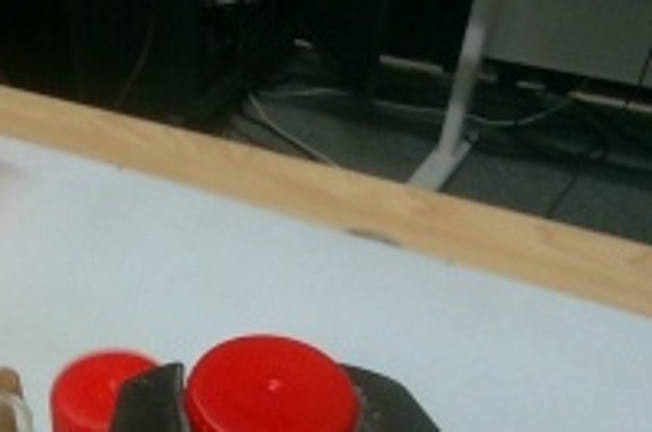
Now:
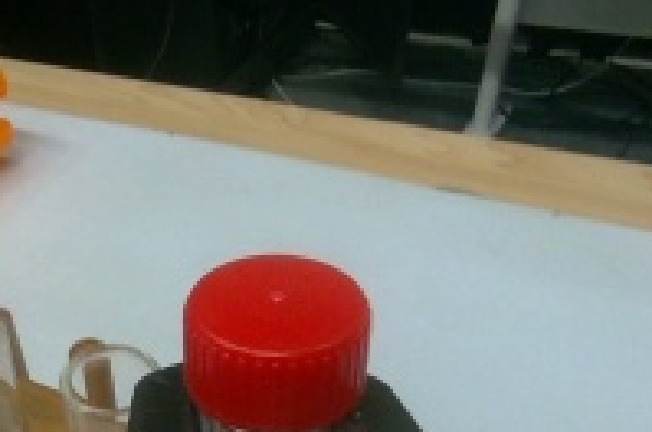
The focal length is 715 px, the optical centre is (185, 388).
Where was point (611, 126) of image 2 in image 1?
[569, 158]
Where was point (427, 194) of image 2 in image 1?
[339, 238]
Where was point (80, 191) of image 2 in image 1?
[31, 218]
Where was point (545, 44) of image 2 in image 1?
[513, 75]
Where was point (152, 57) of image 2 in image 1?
[131, 68]
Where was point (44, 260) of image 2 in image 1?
out of view
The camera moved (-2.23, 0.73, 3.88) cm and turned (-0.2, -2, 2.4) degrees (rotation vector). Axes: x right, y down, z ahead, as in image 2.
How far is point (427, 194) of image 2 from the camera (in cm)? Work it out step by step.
Same point in image 1: (339, 238)
Lens distortion: small
Without the rotation = (339, 238) rotated by (0.2, 2, -2.4) degrees = (359, 227)
Disparity in x = 359 - 427 = -68 px
Pixels from centre = 359 - 185 = 174 px
Depth = (focal length * move right - pixels from centre * move ahead) / disparity = (715 * (-2.23) - 174 * 3.88) / (-68) = (-1594.45 - 675.12) / (-68) = -2269.57 / (-68) = 33.4 cm
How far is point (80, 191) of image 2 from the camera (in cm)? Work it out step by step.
Same point in image 1: (31, 218)
Lens distortion: small
Without the rotation = (31, 218) rotated by (0.2, 2, -2.4) degrees = (50, 223)
Disparity in y = 223 - 191 = 32 px
Pixels from centre = 223 - 388 = -165 px
Depth = (focal length * move down - pixels from centre * move ahead) / disparity = (715 * 0.73 - (-165) * 3.88) / 32 = (521.95 - (-640.2)) / 32 = 1162.15 / 32 = 36.3 cm
